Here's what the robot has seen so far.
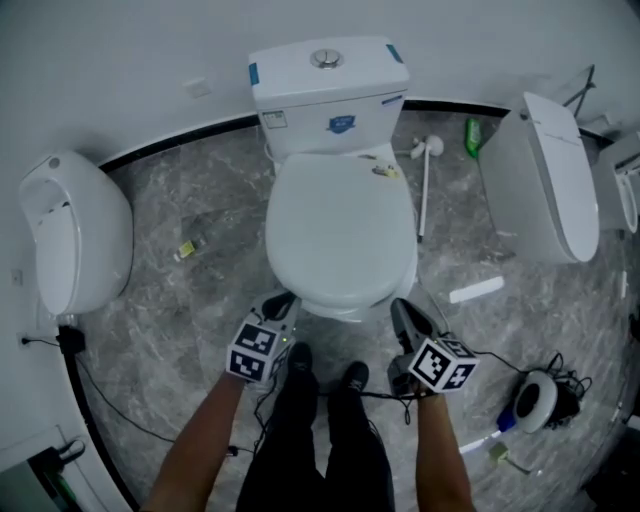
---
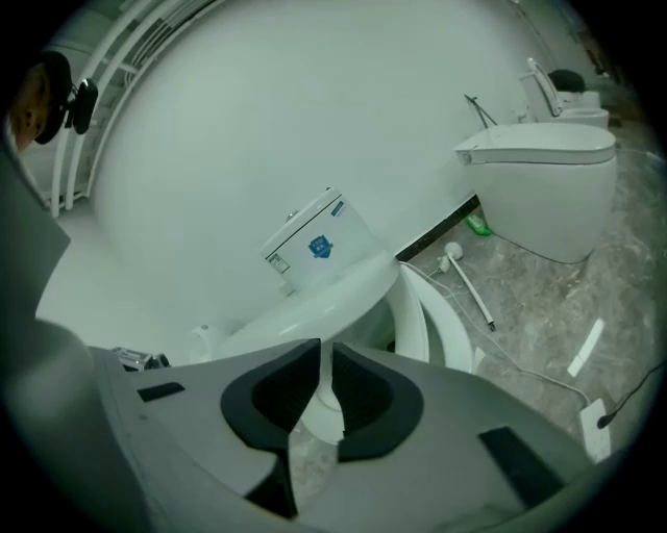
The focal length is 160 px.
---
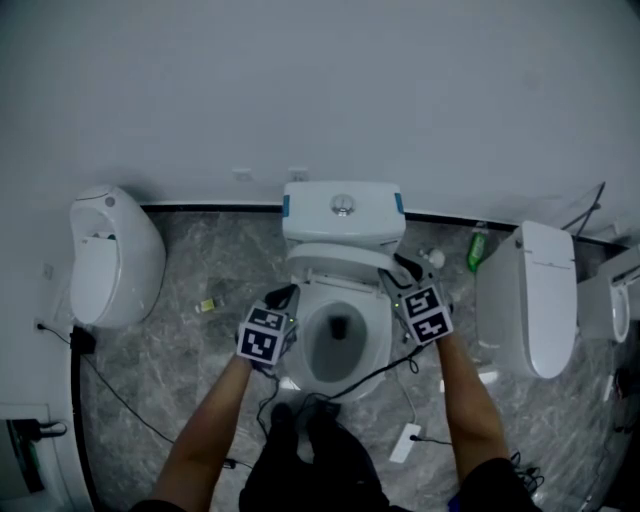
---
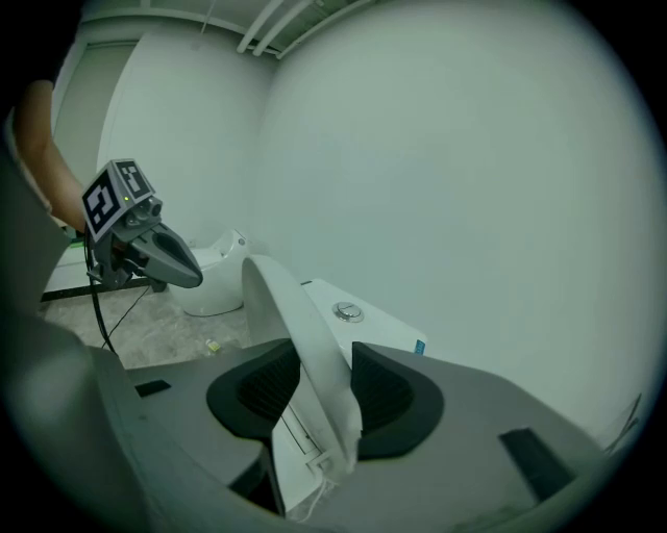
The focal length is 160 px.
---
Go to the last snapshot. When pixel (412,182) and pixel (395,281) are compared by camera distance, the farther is pixel (395,281).
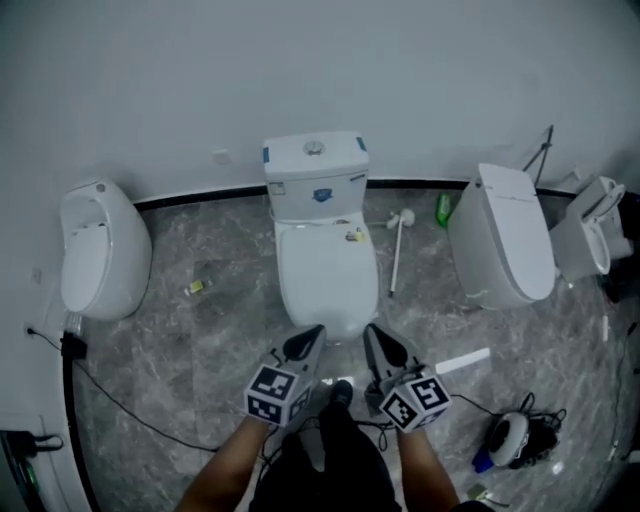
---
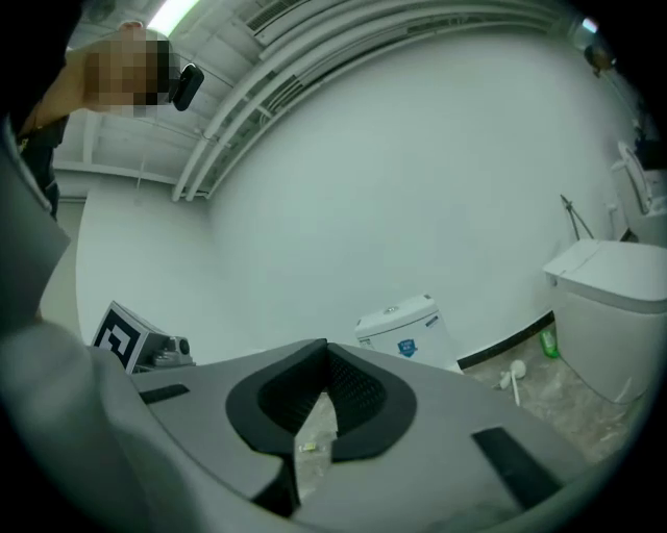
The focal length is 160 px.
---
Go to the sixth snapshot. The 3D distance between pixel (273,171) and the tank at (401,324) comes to 144.7cm.
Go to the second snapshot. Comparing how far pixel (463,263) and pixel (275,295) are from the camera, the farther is pixel (275,295).
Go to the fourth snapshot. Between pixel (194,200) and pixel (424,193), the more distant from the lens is pixel (194,200).
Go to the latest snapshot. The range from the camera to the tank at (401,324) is 52.3cm.
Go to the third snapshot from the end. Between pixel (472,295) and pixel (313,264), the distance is 71.9cm.
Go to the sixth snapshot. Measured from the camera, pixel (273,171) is 121.1cm away.
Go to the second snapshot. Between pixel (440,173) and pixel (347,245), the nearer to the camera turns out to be pixel (347,245).
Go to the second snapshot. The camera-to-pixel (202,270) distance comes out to 92.2cm.
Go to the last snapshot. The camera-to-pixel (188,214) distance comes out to 146.7cm.
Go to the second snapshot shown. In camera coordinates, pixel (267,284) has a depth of 100.3cm.
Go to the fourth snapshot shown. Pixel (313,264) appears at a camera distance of 85.7cm.
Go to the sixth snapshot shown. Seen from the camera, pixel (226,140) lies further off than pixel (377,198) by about 15.9cm.
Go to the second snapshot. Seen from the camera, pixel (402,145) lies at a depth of 71.7cm.
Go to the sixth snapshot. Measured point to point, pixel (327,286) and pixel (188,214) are 188.6cm apart.
